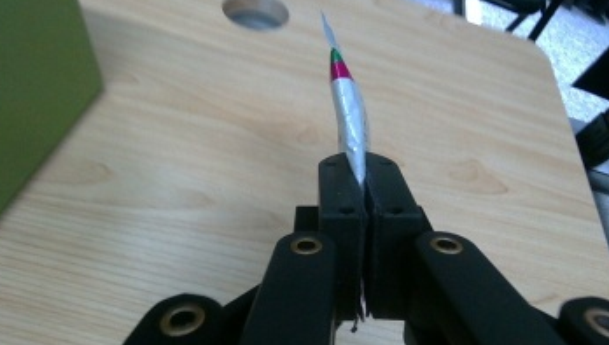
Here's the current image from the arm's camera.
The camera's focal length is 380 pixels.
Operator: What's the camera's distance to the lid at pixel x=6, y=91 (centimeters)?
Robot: 14.8 cm
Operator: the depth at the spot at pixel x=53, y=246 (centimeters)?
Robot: 16.3 cm
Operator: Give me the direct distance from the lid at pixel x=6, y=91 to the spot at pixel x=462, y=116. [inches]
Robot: 10.0 in
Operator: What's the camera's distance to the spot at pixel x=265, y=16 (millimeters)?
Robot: 307 mm
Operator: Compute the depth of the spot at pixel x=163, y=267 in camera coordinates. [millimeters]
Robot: 167 mm
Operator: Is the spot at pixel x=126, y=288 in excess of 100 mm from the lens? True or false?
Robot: True
